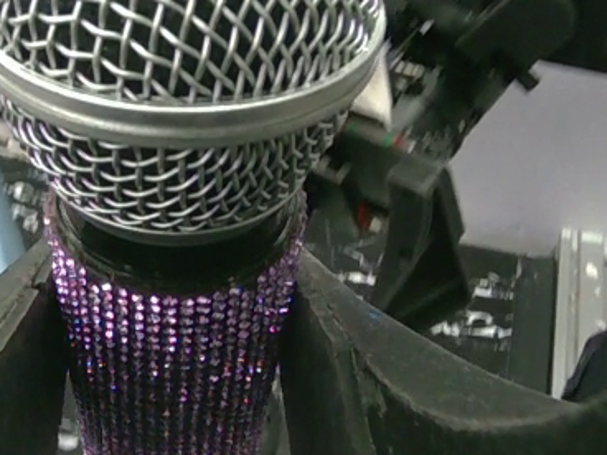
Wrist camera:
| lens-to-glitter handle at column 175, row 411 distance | 11.7 cm. |
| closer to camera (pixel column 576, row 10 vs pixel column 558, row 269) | Pixel column 576, row 10. |
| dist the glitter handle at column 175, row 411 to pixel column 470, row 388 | 5.5 cm. |
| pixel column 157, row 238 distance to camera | 9.1 cm. |
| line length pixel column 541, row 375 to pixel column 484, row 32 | 41.0 cm. |
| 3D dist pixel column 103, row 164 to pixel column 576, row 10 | 30.7 cm. |
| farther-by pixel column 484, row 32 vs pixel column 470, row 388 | 27.7 cm. |
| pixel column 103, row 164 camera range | 7.7 cm. |
